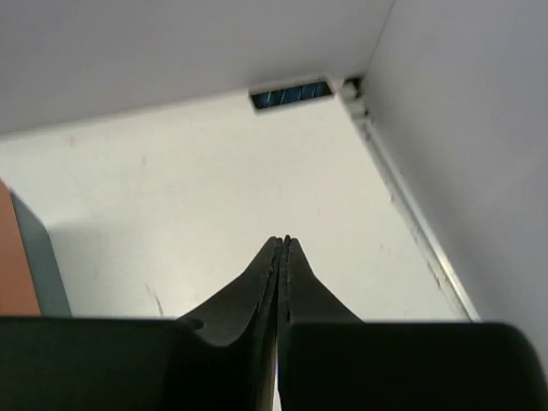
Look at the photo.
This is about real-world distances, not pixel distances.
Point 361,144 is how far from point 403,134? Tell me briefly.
2.2 inches or so.
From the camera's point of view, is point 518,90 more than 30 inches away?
no
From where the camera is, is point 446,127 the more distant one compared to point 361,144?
no
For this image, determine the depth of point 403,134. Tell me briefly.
Approximately 20.9 inches.
